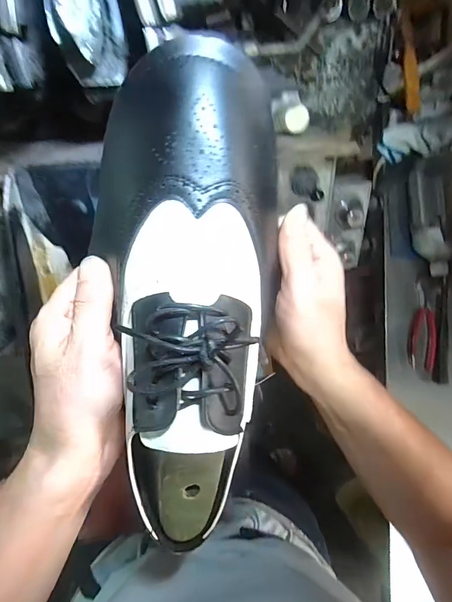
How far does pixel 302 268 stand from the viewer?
24.3 cm

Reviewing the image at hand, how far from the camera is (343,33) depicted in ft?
2.287

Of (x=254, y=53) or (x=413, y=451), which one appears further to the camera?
(x=254, y=53)

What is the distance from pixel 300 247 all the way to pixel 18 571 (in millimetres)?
271

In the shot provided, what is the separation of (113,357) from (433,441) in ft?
0.898

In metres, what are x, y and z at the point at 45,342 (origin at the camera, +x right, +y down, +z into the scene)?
(-0.104, 0.024, 0.209)

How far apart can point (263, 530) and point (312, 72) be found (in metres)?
0.795

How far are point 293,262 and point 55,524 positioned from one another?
0.221 metres

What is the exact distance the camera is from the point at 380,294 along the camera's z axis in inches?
29.43

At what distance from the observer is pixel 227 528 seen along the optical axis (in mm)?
389

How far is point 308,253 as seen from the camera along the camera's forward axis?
9.74 inches

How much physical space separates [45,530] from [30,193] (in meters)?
0.380

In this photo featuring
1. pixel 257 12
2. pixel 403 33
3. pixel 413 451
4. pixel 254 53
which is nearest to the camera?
pixel 413 451

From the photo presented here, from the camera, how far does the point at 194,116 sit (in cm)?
19.8

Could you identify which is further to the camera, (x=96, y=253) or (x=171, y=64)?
(x=96, y=253)

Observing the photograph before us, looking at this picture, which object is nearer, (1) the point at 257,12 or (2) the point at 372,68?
(1) the point at 257,12

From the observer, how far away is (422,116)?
70.8 centimetres

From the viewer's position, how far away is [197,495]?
0.214 metres

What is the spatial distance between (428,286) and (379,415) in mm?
542

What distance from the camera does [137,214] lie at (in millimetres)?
198

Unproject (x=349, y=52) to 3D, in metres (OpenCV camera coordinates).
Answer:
(0.246, -0.494, 0.715)

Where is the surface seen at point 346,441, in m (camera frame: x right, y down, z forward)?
(0.104, 0.122, 0.312)

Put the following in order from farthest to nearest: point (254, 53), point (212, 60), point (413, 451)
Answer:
1. point (254, 53)
2. point (413, 451)
3. point (212, 60)
